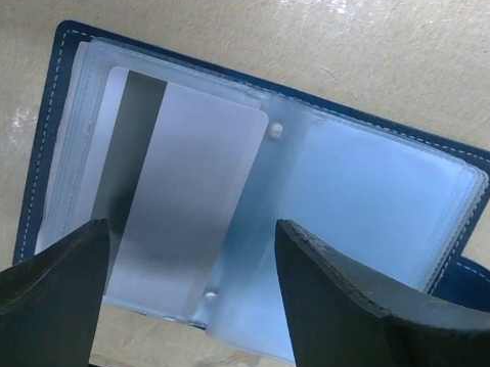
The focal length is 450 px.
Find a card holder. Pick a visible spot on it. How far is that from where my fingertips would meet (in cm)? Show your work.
Where the fingertips would meet: at (189, 236), depth ~ 14.8 cm
Card holder: at (191, 151), depth ~ 14.9 cm
Forward = object depth - fingertip depth = 14.9 - 14.8 = 0.1 cm
Right of the fingertips ~ 0.1 cm
Down from the fingertips ~ -2.8 cm
Total distance = sqrt(forward**2 + right**2 + down**2) = sqrt(0.1**2 + 0.1**2 + (-2.8)**2) = 2.8 cm
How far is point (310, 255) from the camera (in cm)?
10.6
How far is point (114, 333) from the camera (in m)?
0.188
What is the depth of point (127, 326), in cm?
18.7
